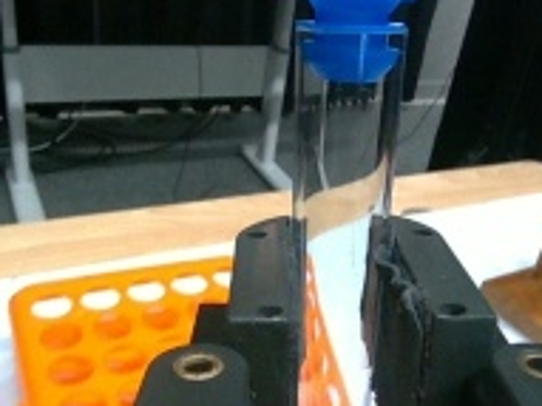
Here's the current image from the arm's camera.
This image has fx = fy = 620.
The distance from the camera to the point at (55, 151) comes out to 6.5 feet.
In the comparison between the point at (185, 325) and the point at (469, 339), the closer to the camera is the point at (469, 339).
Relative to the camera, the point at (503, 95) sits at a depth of 4.9 feet.
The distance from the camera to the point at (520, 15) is 4.7 feet.
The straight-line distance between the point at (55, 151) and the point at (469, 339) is 6.6 feet.
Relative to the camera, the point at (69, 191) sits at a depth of 5.8 feet.
